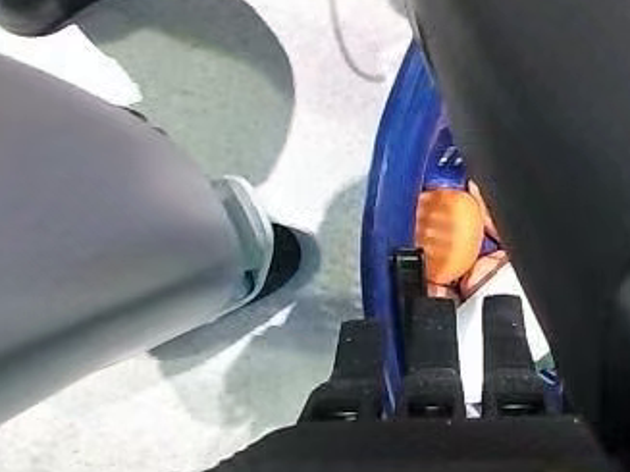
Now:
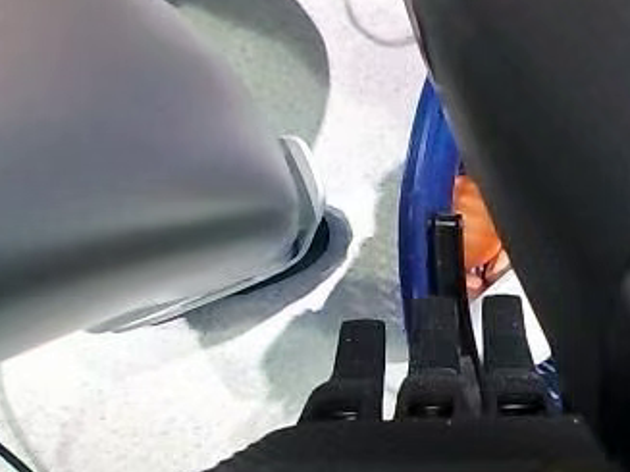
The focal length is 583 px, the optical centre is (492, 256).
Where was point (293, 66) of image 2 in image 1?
[257, 83]
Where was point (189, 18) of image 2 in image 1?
[145, 40]
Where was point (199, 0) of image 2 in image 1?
[155, 22]
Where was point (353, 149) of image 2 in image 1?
[322, 166]
